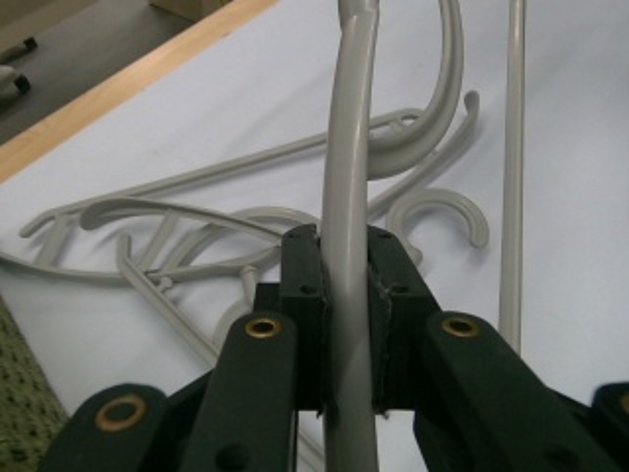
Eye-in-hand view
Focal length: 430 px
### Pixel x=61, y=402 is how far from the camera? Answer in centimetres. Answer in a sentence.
I'd estimate 25.3 cm.

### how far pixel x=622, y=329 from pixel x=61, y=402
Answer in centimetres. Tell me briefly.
~33.1 cm

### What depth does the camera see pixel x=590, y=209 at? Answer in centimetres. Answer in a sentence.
Pixel x=590, y=209 sits about 29.3 cm away.

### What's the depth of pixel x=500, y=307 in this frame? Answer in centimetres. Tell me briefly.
Somewhere near 26.0 cm.

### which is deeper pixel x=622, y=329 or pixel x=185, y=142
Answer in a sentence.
Pixel x=185, y=142 is more distant.

